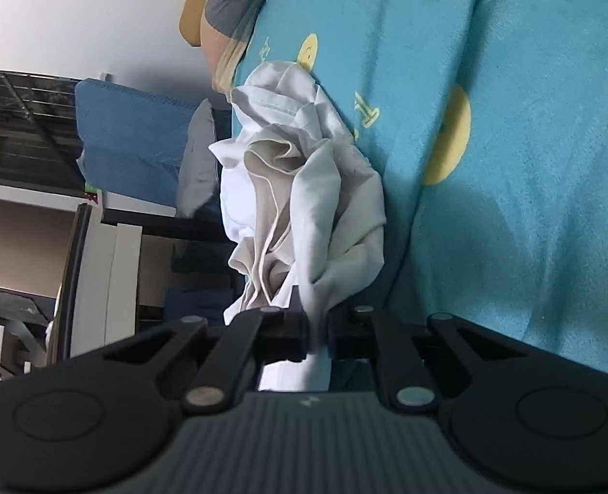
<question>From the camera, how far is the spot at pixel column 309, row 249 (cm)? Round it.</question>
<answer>Approx. 14 cm.</answer>
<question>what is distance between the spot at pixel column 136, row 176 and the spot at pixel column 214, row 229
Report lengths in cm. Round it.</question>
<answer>Approx. 73 cm.</answer>
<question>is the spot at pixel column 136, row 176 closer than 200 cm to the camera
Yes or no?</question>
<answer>Yes.</answer>
